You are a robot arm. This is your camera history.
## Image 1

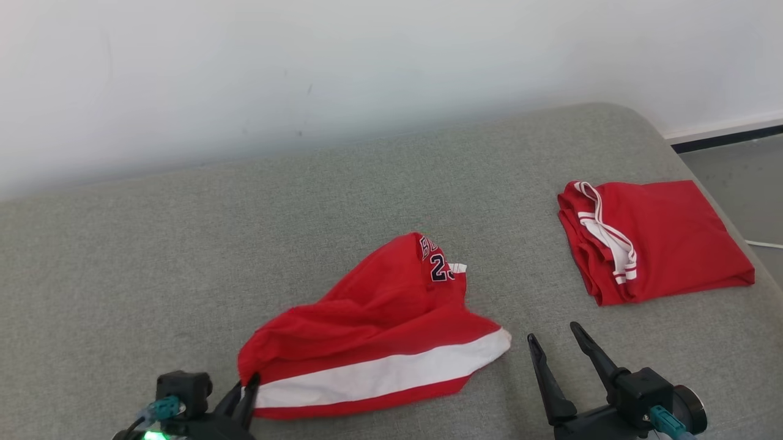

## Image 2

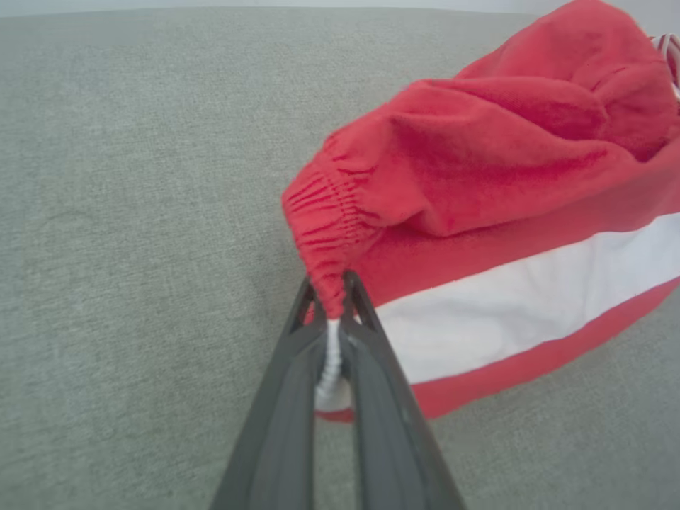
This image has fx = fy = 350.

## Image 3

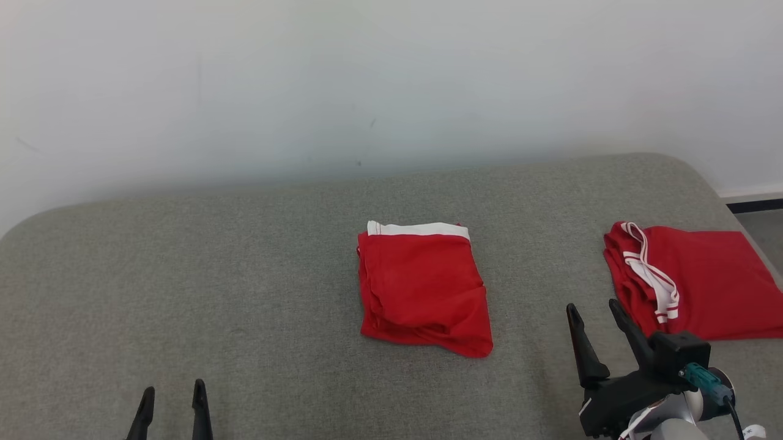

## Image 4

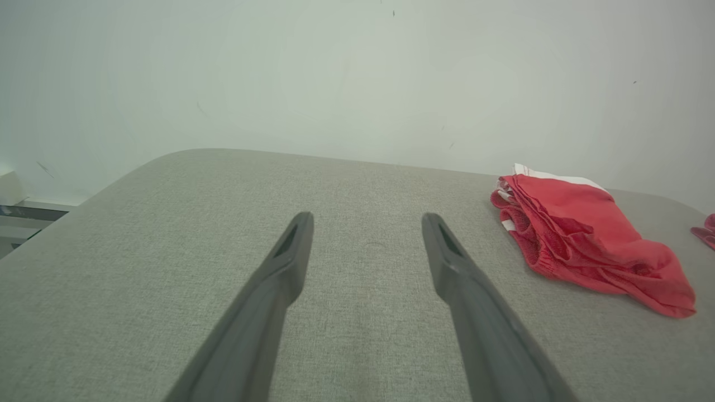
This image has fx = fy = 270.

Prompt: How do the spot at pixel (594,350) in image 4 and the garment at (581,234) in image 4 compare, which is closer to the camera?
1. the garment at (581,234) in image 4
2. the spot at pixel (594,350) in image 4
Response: 2

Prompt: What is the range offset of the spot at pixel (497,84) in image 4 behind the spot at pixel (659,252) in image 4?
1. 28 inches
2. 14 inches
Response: 2

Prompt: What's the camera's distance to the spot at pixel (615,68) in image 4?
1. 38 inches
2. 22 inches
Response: 2

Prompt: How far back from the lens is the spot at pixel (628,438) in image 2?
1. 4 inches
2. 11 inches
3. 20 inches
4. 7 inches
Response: 4

